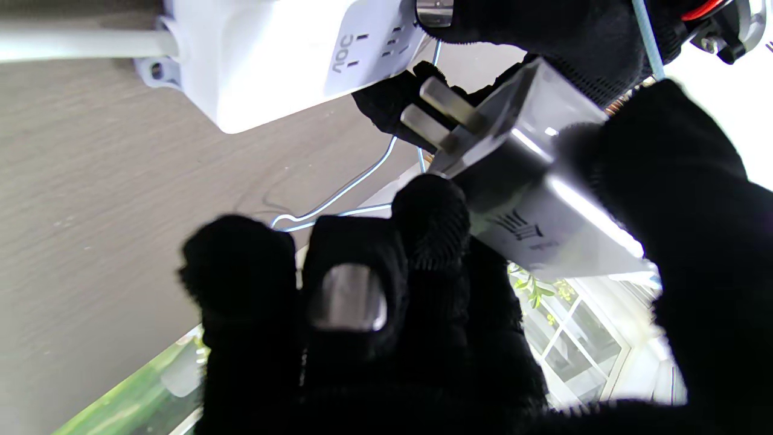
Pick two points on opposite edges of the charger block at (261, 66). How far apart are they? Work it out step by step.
Physical size ≈ 12.0 cm
Edges: (137, 66), (406, 66)
Size in pixels = 406 − 137 = 269 px
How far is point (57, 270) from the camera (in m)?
0.151
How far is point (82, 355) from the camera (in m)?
0.238
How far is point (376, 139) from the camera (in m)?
0.369
